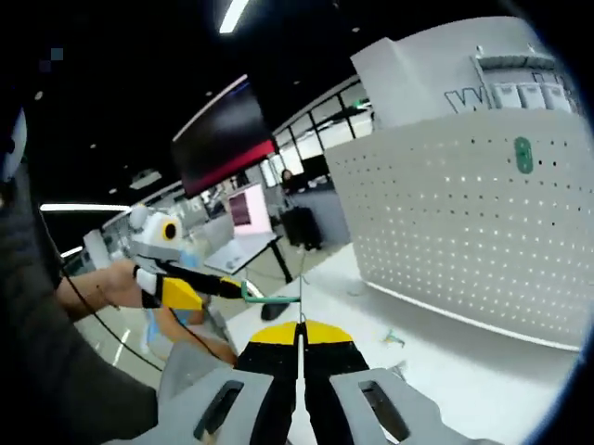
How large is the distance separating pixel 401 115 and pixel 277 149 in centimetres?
232.0

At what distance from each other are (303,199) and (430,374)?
2719mm

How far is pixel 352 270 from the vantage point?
1.991 ft

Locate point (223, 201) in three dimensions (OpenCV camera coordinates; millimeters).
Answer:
(-1852, -683, 4430)

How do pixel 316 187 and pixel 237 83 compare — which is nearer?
pixel 237 83

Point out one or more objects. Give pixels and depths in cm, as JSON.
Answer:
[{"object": "plate", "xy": [464, 222], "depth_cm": 21.8}]

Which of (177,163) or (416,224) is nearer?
(416,224)

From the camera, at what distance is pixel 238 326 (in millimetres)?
518

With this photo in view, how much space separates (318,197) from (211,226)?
2.536 m

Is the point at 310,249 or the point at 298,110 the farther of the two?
the point at 298,110

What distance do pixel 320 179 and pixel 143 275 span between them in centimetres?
303.9

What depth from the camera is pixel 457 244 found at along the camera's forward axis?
242 mm

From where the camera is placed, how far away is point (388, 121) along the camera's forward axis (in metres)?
2.202

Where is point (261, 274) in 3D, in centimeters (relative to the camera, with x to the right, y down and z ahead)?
(-57.1, 65.0, 277.1)

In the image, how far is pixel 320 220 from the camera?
2.748 metres

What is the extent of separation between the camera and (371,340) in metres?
0.336

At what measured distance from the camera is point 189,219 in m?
4.716

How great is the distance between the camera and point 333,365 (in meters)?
0.063
